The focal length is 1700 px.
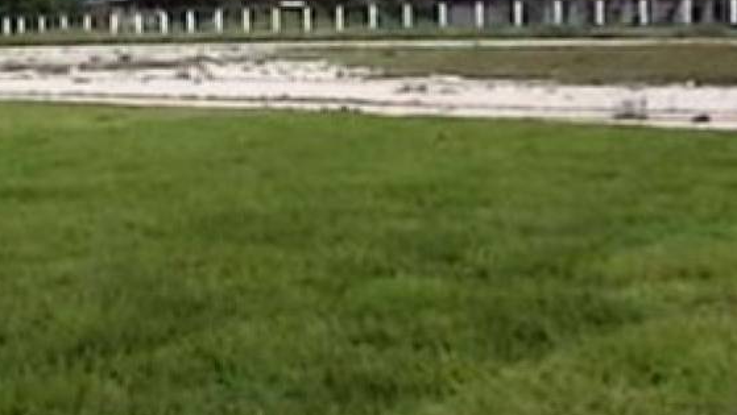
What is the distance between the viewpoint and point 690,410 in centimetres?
500

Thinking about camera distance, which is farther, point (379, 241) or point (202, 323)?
point (379, 241)

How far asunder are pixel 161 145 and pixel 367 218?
5.45 metres

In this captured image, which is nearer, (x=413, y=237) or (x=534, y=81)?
(x=413, y=237)

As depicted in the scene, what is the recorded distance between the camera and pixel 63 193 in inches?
417

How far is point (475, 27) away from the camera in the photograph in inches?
2144

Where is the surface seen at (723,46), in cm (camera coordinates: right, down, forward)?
(765, -349, 3755)

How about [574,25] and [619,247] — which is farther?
[574,25]

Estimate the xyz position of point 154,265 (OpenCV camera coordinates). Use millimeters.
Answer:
(-950, 259, 7514)

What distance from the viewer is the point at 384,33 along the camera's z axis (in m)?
52.9

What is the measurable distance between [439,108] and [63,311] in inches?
515

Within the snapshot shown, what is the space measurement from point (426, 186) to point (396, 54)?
90.0ft

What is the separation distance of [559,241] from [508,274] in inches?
40.4

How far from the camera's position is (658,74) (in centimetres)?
2678

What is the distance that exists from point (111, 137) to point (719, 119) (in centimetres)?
603

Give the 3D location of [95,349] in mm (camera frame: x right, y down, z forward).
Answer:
(-932, 489, 5759)

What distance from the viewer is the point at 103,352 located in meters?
5.72

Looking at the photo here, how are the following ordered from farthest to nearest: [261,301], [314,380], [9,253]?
[9,253] → [261,301] → [314,380]

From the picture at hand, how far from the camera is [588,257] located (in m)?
7.73

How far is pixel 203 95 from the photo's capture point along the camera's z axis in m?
23.4

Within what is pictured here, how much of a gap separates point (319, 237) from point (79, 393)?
331 centimetres

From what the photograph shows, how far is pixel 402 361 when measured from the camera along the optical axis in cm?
554

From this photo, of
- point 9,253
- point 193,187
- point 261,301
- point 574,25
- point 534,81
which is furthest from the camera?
point 574,25
